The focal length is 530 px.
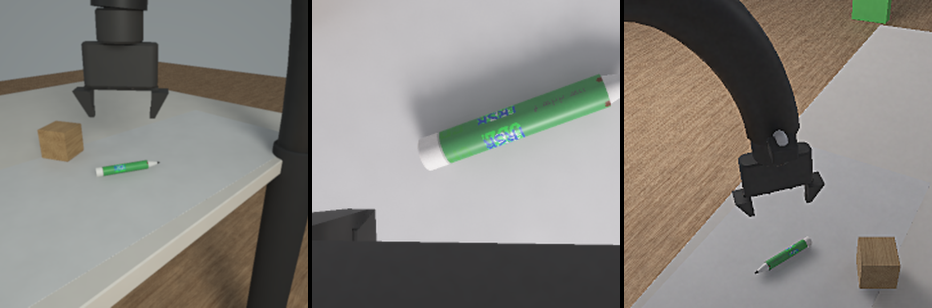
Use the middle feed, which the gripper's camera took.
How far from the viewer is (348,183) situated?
0.27 meters

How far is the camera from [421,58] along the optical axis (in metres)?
0.25

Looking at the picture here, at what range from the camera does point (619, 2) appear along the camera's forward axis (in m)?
0.23

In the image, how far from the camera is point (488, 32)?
0.807 ft
